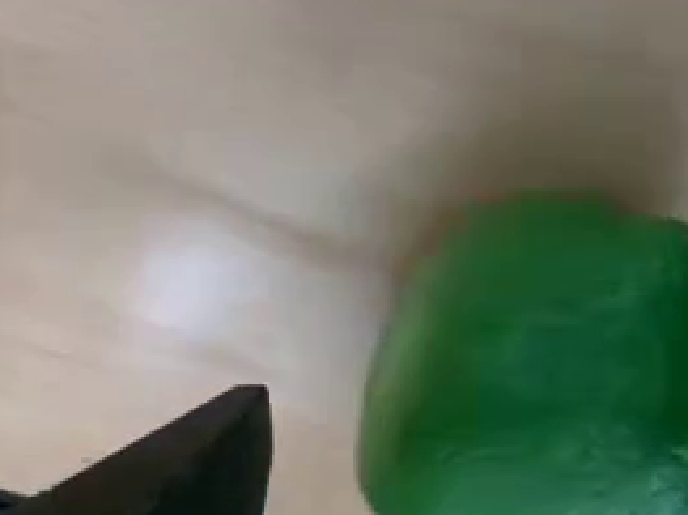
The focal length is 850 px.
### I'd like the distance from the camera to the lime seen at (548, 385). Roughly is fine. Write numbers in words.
ten centimetres

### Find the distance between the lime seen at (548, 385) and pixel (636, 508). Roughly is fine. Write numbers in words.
two centimetres

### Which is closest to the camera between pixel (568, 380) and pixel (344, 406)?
pixel (568, 380)

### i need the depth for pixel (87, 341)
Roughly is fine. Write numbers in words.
sixteen centimetres

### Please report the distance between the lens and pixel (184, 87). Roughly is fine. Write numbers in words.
eleven centimetres

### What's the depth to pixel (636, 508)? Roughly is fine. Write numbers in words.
ten centimetres

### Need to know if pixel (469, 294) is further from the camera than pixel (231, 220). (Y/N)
N

